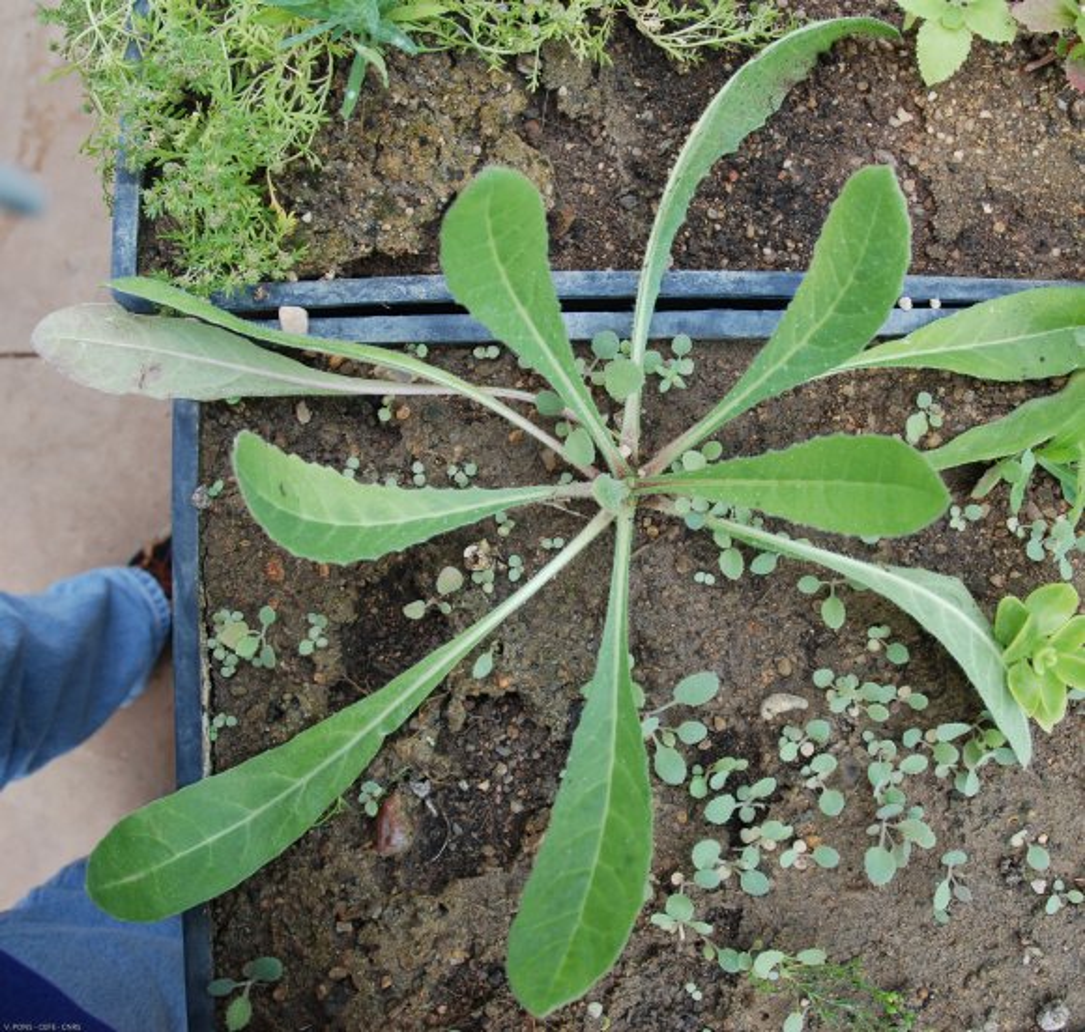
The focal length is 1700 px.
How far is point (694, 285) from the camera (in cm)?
92.5
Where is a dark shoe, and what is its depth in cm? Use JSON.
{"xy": [158, 563], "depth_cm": 124.3}
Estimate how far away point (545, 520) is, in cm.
93.2
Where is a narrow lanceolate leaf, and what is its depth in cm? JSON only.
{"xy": [270, 788], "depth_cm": 87.1}
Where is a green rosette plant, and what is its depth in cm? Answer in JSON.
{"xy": [1042, 649], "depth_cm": 88.9}
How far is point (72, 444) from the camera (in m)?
1.264
